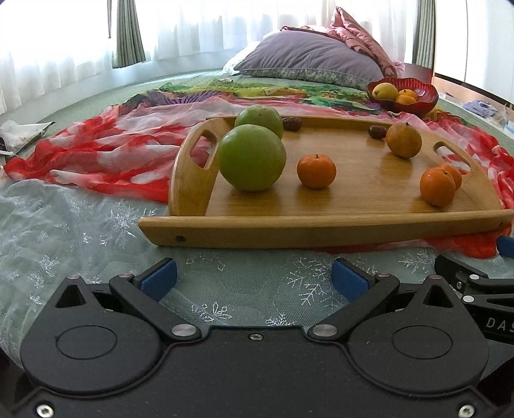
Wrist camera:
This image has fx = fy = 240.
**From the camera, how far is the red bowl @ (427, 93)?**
19.6 inches

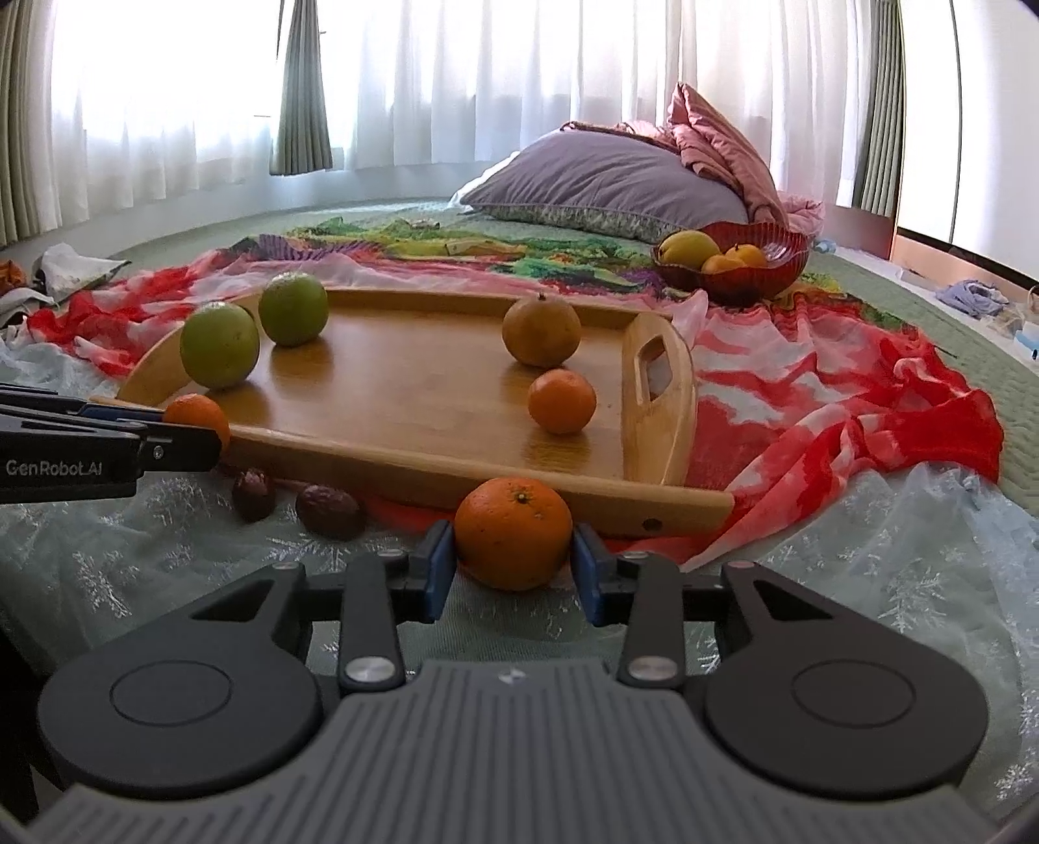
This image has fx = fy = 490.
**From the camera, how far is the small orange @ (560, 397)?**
9.4 inches

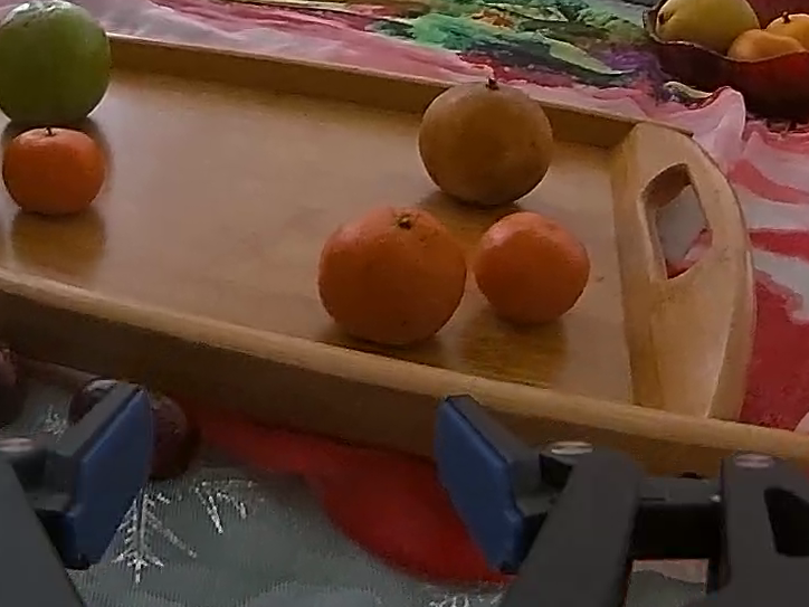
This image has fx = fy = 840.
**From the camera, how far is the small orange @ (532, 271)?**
9.2 inches

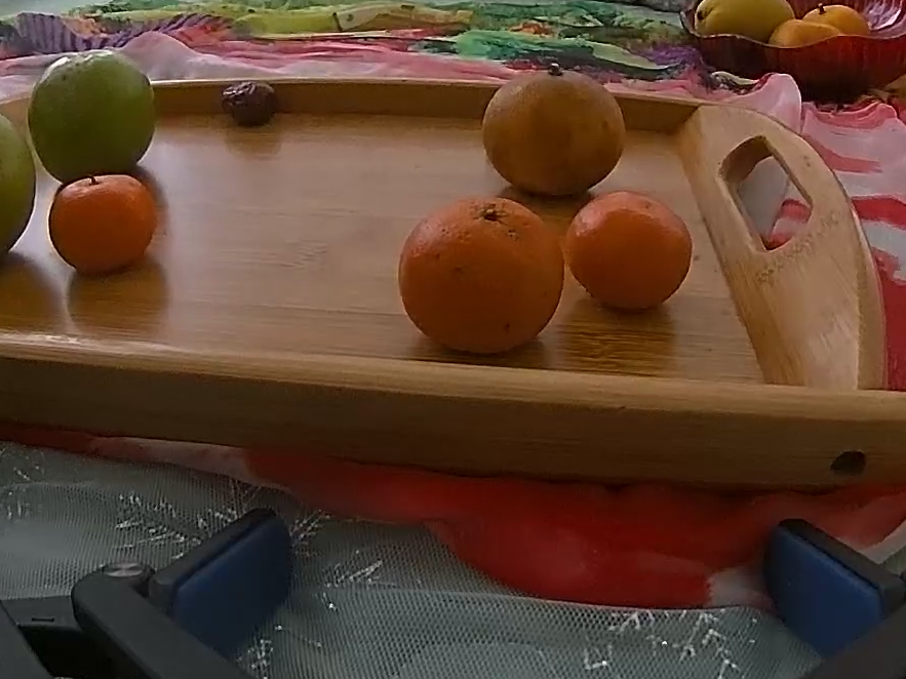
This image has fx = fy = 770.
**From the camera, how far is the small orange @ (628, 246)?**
7.9 inches

